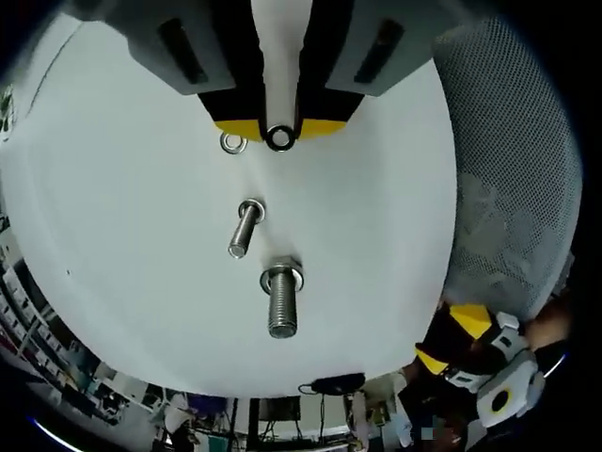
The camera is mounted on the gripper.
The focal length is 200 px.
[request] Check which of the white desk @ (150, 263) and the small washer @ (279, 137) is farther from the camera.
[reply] It's the white desk.
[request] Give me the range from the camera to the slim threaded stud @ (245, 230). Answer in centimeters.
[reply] It's 11.1 cm away.
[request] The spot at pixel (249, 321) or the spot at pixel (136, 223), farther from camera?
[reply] The spot at pixel (249, 321) is deeper.
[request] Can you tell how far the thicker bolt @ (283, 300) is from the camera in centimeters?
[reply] That's 13.2 cm.
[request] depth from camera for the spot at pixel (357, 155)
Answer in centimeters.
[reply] Somewhere near 13.5 cm.
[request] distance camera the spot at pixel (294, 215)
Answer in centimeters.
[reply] Estimated at 15.4 cm.
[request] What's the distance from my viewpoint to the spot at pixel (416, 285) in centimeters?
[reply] Approximately 19.8 cm.
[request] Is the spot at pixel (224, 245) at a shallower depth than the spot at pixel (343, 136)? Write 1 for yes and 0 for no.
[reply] 0
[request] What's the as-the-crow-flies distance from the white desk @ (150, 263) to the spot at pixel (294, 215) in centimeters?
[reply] My estimate is 16.3 cm.
